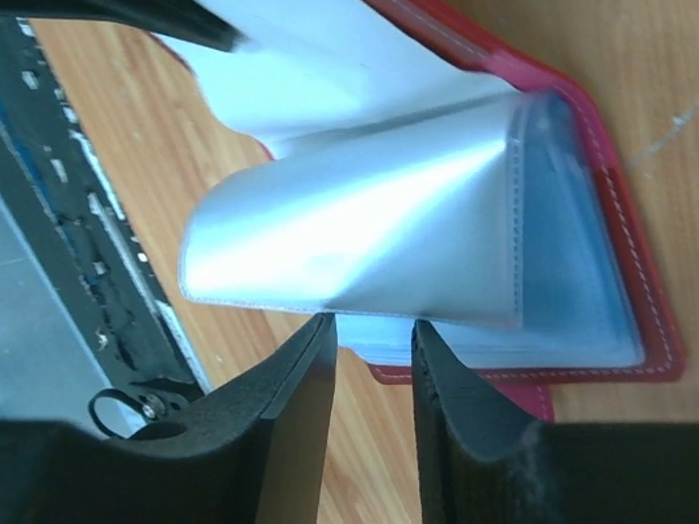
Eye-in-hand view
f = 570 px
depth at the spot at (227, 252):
5.9 inches
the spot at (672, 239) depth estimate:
4.8 inches
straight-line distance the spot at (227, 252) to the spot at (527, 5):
3.7 inches
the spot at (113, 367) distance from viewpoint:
14.3 inches
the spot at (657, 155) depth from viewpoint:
4.6 inches
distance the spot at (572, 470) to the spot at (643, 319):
4.6 inches
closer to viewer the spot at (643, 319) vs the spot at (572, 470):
the spot at (572, 470)
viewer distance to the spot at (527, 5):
4.6 inches
